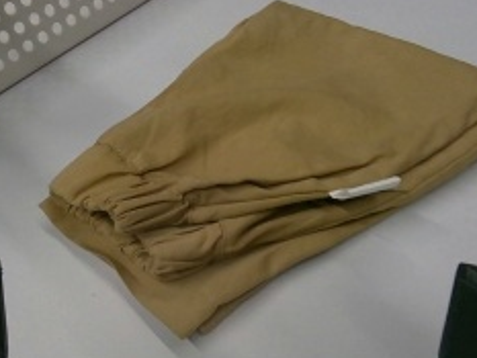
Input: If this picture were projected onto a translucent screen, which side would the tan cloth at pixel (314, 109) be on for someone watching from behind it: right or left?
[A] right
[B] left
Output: [B]
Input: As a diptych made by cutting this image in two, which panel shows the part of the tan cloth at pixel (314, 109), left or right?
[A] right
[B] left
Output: [A]
